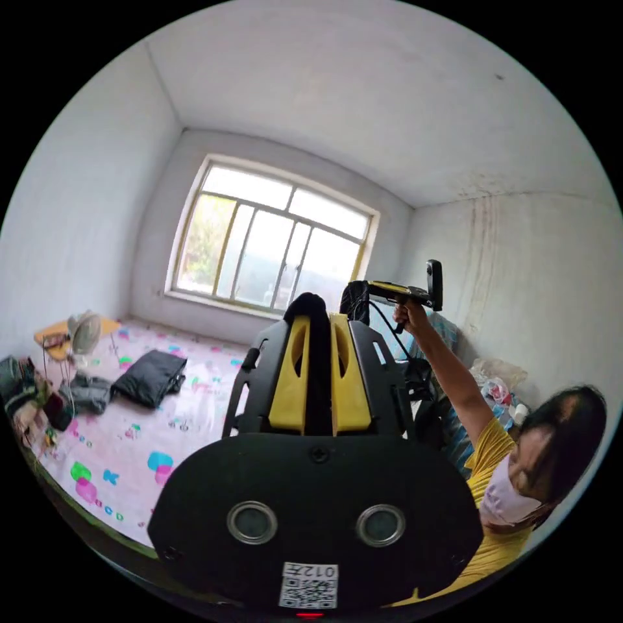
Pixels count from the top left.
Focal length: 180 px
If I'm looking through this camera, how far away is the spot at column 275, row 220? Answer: Looking through the camera, the spot at column 275, row 220 is about 102.6in away.
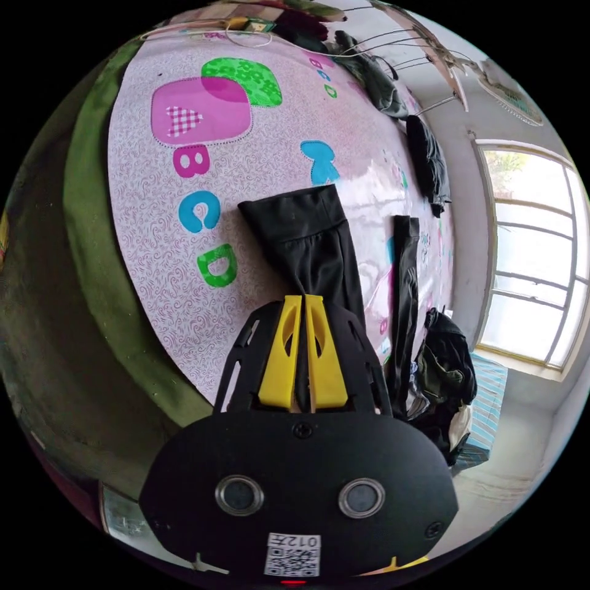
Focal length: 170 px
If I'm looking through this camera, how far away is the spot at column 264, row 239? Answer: Looking through the camera, the spot at column 264, row 239 is about 7.6in away.
